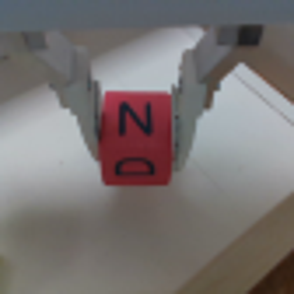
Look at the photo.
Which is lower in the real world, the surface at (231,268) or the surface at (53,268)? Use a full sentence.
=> Of the surface at (231,268) and the surface at (53,268), the surface at (53,268) is lower.
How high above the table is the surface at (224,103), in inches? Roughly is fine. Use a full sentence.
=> Relative to the table, the height of the surface at (224,103) is 0 inches.
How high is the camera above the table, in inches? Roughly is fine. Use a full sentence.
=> The lens's height over the table is 8 inches.
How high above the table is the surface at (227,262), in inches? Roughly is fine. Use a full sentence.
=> Measured up from the table, the surface at (227,262) is at 3 inches.
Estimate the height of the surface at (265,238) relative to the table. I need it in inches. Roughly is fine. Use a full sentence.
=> Relative to the table, the height of the surface at (265,238) is 3 inches.
